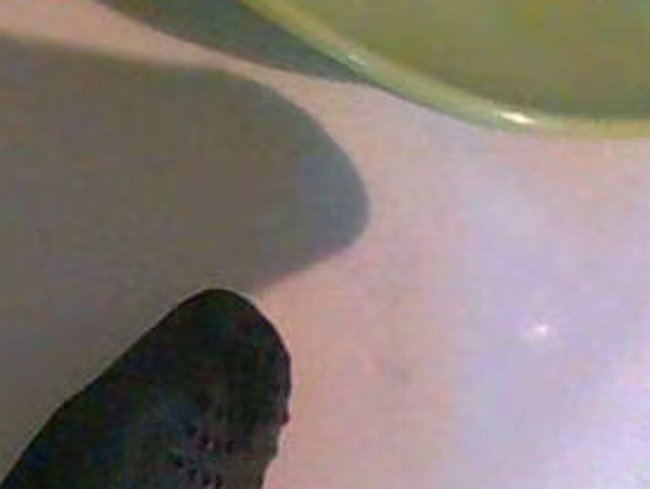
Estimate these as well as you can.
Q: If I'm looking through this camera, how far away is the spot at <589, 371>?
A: about 129 mm
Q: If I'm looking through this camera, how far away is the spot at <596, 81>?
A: about 123 mm
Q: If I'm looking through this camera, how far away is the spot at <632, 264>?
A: about 136 mm
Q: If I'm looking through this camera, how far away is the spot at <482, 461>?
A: about 119 mm
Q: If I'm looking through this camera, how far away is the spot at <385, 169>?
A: about 122 mm
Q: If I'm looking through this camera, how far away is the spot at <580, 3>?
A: about 132 mm
